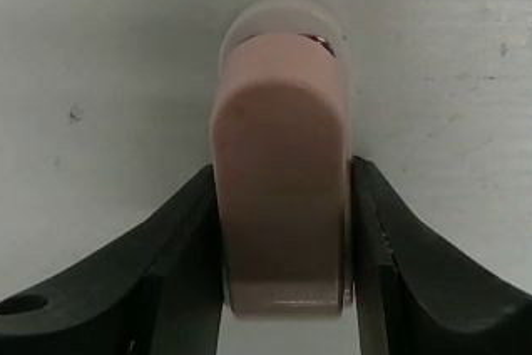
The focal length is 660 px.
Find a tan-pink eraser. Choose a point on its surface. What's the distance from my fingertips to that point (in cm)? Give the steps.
Where the fingertips would meet: at (290, 179), depth ≈ 14.9 cm
Tan-pink eraser: at (281, 139), depth ≈ 11.1 cm
Ahead = object depth - fingertip depth = 11.1 - 14.9 = -3.8 cm
Right of the fingertips ≈ 0.0 cm
Down from the fingertips ≈ -1.2 cm
Straight-line distance = √(ahead² + right² + down²) = √((-3.8)² + 0.0² + (-1.2)²) = 4.0 cm
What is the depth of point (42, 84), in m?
0.151
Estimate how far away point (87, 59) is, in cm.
14.8
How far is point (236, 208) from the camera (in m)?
0.115
